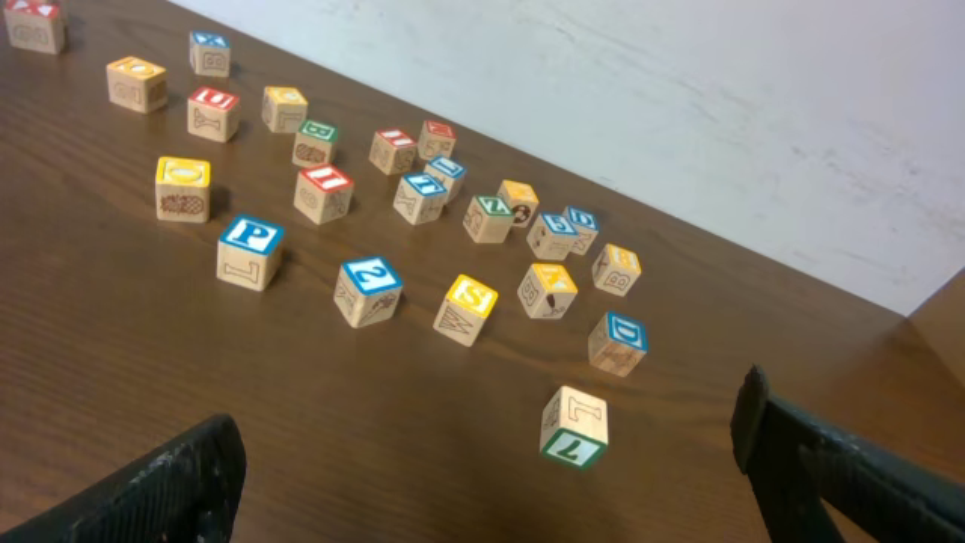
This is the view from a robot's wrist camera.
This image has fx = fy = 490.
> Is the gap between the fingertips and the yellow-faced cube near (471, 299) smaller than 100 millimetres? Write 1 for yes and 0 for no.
0
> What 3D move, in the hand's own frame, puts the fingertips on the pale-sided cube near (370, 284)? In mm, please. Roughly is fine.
left 67, down 61, forward 195
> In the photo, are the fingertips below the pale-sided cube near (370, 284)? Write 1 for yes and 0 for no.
1
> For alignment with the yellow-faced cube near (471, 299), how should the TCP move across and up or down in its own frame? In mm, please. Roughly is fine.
left 6, down 79
